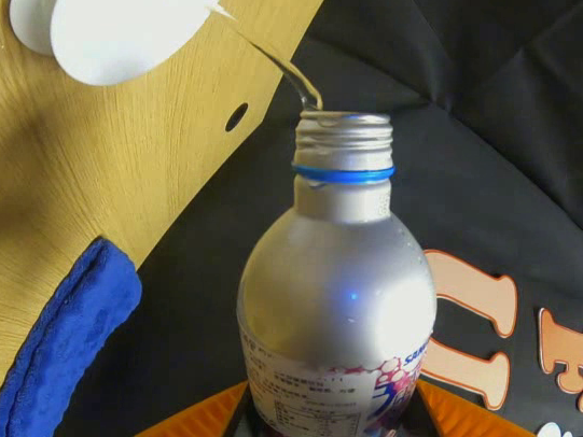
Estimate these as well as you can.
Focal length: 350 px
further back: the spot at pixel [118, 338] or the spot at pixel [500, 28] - the spot at pixel [500, 28]
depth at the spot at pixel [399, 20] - 61.5 cm
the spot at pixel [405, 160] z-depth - 68.7 cm
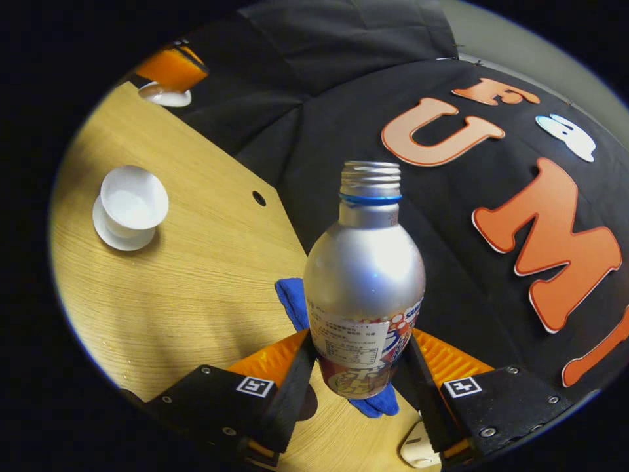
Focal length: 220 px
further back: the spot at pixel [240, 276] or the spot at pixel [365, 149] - the spot at pixel [365, 149]
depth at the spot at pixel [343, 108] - 62.3 cm
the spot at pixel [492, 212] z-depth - 31.0 cm
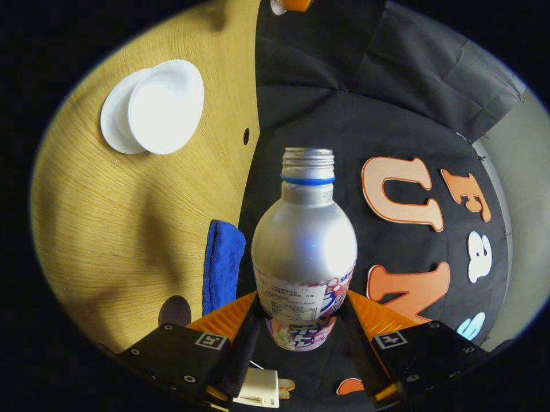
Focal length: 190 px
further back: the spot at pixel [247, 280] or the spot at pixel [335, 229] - the spot at pixel [247, 280]
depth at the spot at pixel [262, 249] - 9.4 cm
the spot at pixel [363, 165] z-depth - 53.2 cm
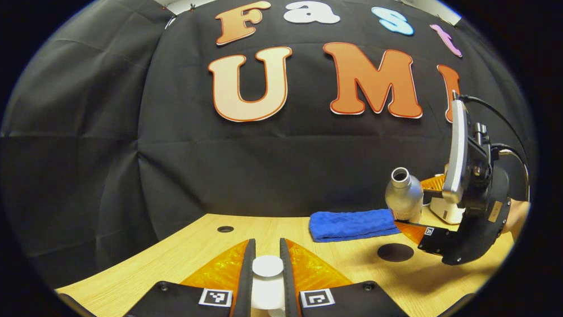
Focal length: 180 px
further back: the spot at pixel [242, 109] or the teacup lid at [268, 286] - the spot at pixel [242, 109]
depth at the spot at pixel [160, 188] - 62.3 cm
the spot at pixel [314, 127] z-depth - 58.8 cm
